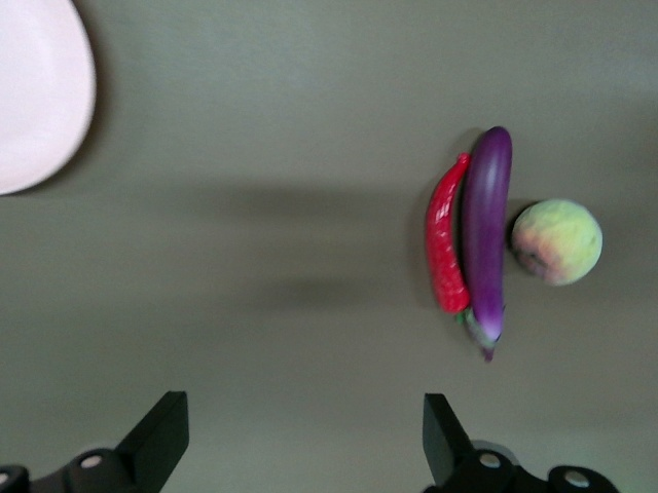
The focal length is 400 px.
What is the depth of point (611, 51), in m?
0.37
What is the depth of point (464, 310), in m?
0.43
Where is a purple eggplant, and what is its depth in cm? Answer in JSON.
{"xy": [487, 175], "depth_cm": 35.6}
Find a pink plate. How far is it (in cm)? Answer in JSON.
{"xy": [46, 61], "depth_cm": 29.6}
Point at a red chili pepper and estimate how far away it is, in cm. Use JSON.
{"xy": [450, 293], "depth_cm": 40.0}
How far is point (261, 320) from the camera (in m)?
0.40
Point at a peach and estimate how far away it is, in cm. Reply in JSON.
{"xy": [556, 233], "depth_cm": 35.7}
